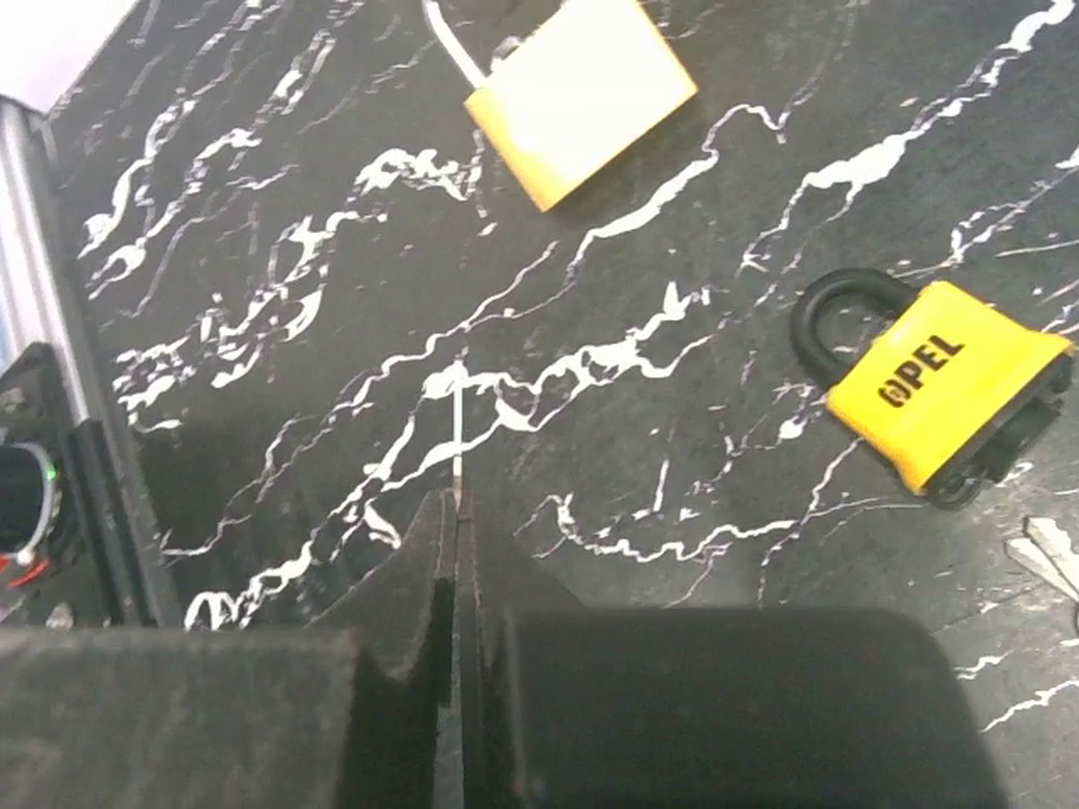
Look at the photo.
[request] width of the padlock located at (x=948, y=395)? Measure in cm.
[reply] 5 cm.
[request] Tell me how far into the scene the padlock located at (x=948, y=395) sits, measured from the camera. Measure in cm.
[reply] 18 cm.
